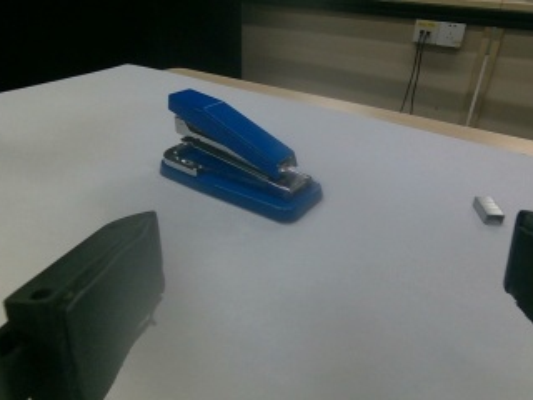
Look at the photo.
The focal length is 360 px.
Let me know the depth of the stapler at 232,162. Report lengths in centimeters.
about 26.8 cm
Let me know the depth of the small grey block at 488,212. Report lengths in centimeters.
about 25.0 cm
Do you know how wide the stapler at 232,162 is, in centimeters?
about 5.9 cm
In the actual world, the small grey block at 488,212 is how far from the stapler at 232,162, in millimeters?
about 186 mm
